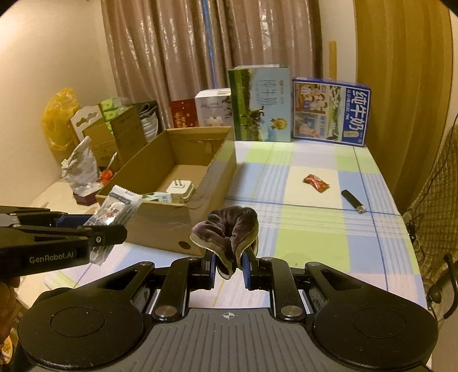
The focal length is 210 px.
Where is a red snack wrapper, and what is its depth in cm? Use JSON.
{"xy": [316, 182], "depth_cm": 52.3}
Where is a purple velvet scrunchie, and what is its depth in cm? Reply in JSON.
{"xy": [229, 232], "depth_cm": 13.9}
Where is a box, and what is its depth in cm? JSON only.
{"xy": [171, 217], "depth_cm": 34.1}
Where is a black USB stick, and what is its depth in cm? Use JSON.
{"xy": [353, 201], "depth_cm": 45.7}
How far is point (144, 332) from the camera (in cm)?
4.7
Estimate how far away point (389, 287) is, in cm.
27.8
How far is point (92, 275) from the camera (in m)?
0.368
